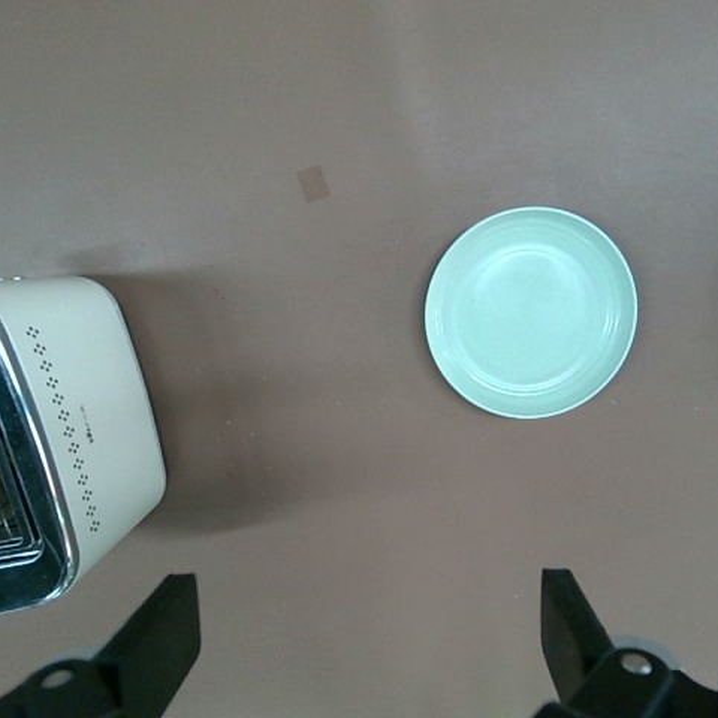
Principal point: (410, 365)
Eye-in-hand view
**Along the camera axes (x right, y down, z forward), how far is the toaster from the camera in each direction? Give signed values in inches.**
(-10.4, 2.6, 16.3)

